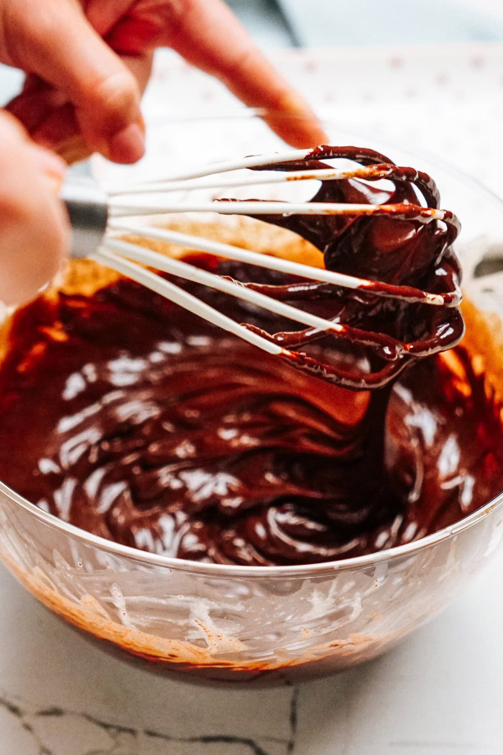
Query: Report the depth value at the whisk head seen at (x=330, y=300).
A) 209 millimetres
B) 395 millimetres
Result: B
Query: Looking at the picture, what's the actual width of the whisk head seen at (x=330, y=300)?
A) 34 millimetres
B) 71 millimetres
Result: B
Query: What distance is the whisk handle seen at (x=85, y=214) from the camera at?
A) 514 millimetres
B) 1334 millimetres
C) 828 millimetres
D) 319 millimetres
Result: D
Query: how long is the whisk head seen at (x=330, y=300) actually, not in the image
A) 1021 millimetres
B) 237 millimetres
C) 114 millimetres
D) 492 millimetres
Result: C
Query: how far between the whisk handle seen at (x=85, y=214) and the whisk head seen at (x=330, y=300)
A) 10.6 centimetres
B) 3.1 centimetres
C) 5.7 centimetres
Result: A
